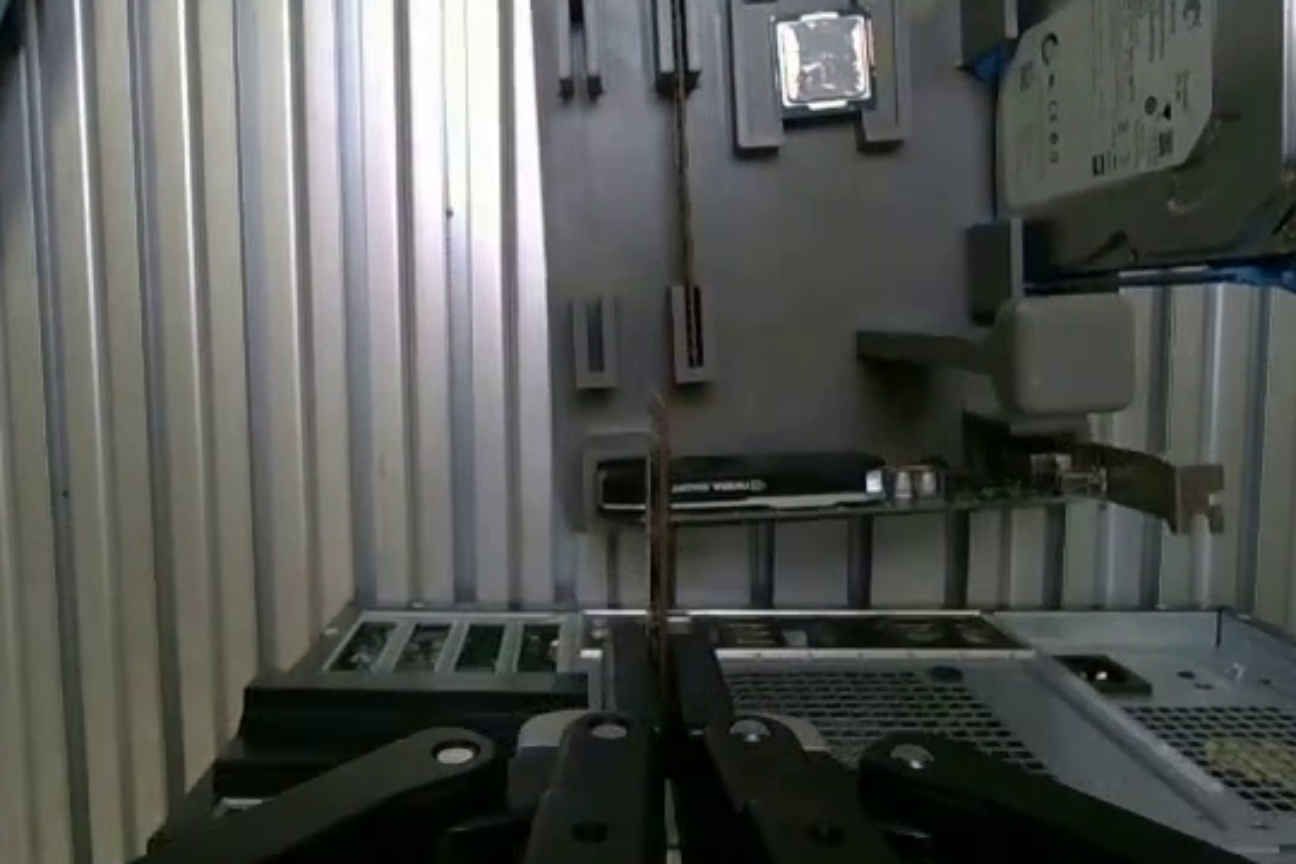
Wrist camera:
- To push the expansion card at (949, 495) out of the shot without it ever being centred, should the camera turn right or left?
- left
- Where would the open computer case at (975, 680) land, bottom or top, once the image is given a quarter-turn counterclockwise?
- top
